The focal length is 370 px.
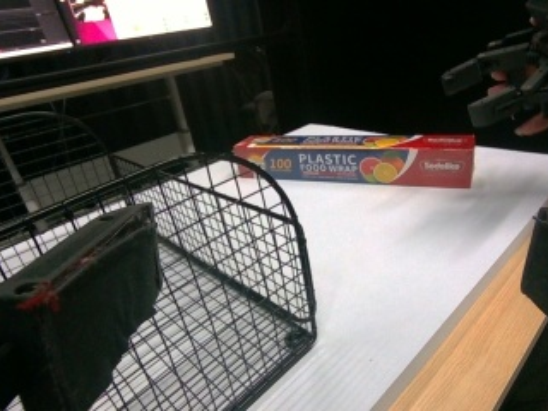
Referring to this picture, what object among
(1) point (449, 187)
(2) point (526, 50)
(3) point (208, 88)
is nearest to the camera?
(2) point (526, 50)

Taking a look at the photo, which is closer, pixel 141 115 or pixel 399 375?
pixel 399 375

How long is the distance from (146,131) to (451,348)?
77.83 inches

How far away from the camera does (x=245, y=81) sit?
2.106m

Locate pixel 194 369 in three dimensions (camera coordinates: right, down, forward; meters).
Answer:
(-0.057, 0.118, 0.274)

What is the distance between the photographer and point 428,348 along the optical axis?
0.258 meters

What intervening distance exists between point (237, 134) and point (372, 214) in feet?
6.310

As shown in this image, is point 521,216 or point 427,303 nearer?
point 427,303

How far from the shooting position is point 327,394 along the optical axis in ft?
0.770

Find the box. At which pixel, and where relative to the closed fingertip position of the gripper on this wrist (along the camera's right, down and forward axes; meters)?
[363,160], offset (0.101, -0.068, 0.377)

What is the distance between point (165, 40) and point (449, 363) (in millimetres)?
1925

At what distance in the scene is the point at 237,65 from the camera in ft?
6.857

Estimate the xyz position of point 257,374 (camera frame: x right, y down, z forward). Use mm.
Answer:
(-11, 117, 258)

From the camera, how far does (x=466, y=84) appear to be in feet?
1.249

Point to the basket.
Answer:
(201, 249)

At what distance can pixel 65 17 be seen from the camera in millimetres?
1638

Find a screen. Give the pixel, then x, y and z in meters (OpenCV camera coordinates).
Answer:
[72, 21], at (-0.850, -0.783, 1.651)

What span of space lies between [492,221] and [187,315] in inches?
12.42

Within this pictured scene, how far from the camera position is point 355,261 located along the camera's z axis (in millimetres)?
354

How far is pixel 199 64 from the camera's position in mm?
1463
